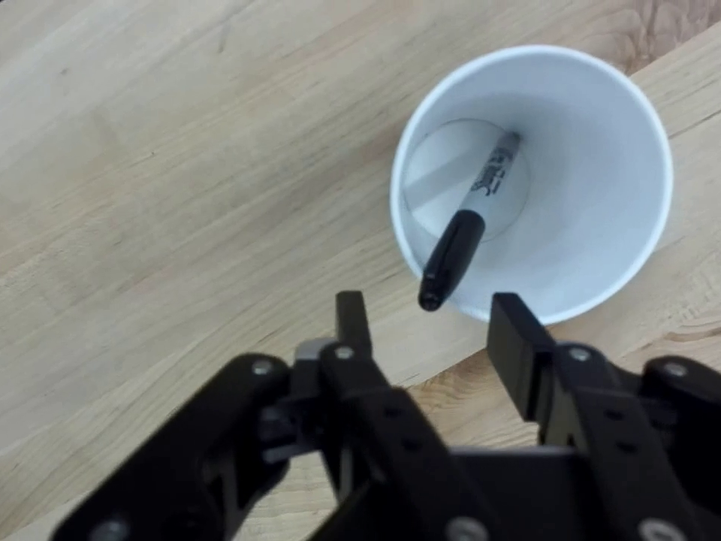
[request] Could you estimate how far the marker at (470, 218) is from the camera? Roughly is fine. Spell it out.
[reply] eight inches
[request] Is the spot at (596, 203) farther from the camera than the spot at (102, 49), or is it the other way around?
[reply] the spot at (102, 49)
[request] Which is closer to the camera if you compare the spot at (329, 335) and the brown paper cup at (596, 210)?
[reply] the brown paper cup at (596, 210)
[request] Distance between the marker at (470, 218) and the spot at (596, 203) please
Roughly is fine. Spell it out.
[reply] two inches
[request] does the spot at (163, 332) exceed 6 inches in distance from the camera
(yes/no)
[reply] yes
[request] Let me know the depth of the spot at (625, 512). Roughly is fine. Spell it out.
[reply] three inches
[request] The spot at (345, 304) vs the spot at (212, 80), which is nearer the lens?
[reply] the spot at (345, 304)
[request] The brown paper cup at (596, 210) to the spot at (163, 332), how far? Roughly is fine. Spell it out.
[reply] nine inches
